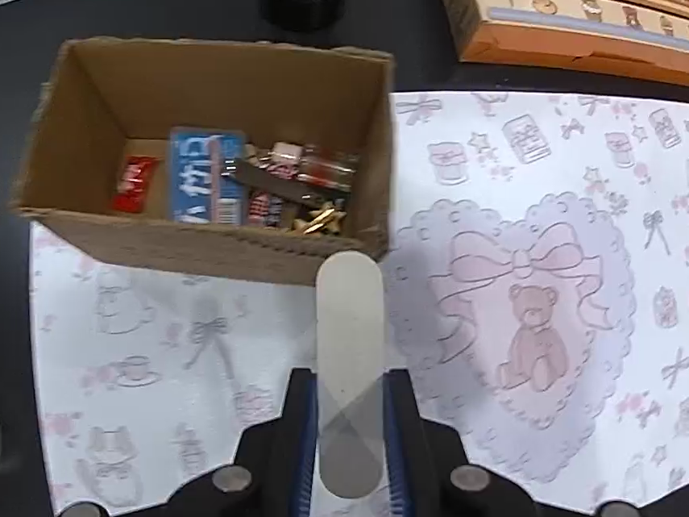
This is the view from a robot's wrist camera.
### How much is the width of the pale nail file near column 348, row 284?
1.6 cm or so.

### What's the camera's distance to the pale nail file near column 348, row 284?
Somewhere near 12.2 cm.

